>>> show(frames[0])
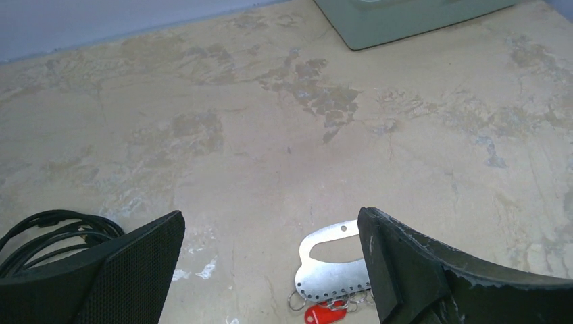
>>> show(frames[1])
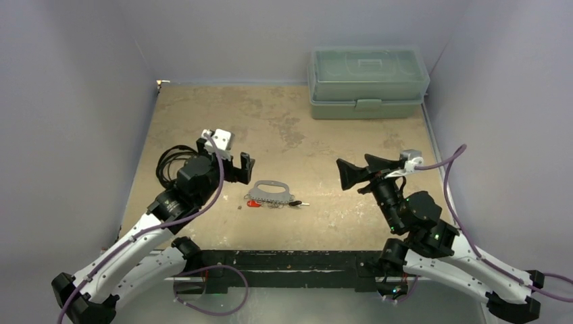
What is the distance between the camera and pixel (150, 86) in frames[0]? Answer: Around 47.8 cm.
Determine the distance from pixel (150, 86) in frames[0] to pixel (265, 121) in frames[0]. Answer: Around 20.7 cm.
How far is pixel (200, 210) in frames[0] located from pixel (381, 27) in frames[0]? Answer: Around 41.0 cm.
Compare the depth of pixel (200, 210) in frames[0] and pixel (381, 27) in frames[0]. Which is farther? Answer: Pixel (381, 27) in frames[0].
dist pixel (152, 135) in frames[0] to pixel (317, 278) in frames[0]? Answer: Around 31.1 cm.
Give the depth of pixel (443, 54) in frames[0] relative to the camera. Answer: Around 52.2 cm.
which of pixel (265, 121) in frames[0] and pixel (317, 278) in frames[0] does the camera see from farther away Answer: Pixel (265, 121) in frames[0].
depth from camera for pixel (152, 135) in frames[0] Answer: Around 43.2 cm.
